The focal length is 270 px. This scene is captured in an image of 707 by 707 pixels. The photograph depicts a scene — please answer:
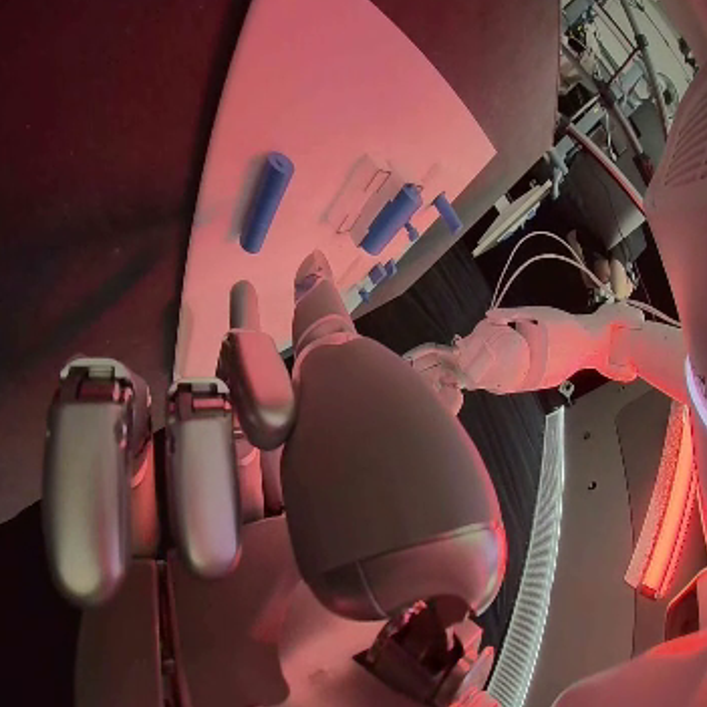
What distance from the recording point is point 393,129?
162 mm

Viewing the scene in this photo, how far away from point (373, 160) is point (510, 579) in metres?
2.13

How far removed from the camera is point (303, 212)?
174 mm

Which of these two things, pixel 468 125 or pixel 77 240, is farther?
pixel 468 125

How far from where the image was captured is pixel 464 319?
191.4 centimetres

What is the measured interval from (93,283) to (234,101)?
0.10m

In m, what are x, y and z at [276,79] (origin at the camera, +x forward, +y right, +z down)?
(0.085, -0.027, -0.089)

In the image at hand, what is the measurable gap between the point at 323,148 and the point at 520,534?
91.54 inches

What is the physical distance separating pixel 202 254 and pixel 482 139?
31.4cm

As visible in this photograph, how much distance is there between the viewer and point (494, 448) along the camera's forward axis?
1712 mm

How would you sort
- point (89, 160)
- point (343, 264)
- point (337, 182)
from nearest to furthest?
1. point (89, 160)
2. point (337, 182)
3. point (343, 264)

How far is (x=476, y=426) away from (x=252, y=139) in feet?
5.86

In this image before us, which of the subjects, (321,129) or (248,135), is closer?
(248,135)

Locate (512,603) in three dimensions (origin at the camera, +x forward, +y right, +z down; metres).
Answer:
(1.416, 1.149, 1.331)

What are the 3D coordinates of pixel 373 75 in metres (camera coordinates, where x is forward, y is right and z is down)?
(0.113, 0.015, -0.114)

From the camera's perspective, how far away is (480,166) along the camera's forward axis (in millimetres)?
334

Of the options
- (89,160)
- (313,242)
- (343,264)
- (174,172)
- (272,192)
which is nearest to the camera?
(89,160)

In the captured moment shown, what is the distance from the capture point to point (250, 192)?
12.7cm

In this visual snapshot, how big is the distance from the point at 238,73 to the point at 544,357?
0.47 meters

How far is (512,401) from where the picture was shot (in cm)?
216.6

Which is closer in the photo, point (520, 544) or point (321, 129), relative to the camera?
point (321, 129)

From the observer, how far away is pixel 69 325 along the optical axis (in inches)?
3.67

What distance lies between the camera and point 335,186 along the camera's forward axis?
0.17 metres
